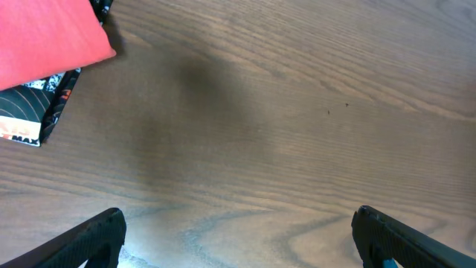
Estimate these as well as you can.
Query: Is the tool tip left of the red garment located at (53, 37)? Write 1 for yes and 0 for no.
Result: 0
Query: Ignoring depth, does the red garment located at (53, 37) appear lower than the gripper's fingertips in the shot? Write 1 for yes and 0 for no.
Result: 0.
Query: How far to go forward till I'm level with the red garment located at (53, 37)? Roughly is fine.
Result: 6 in along the approach axis.
